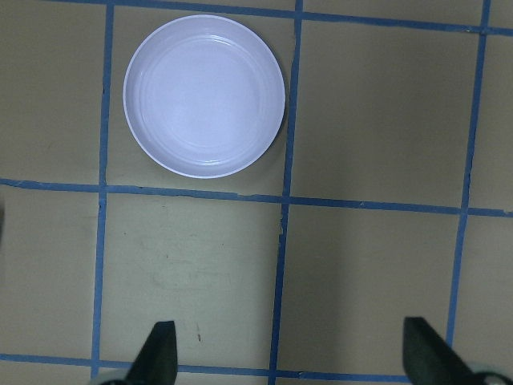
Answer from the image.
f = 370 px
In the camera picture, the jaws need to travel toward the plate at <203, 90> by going up.
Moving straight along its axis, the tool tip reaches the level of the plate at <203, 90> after 34 cm.
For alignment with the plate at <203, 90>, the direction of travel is left.
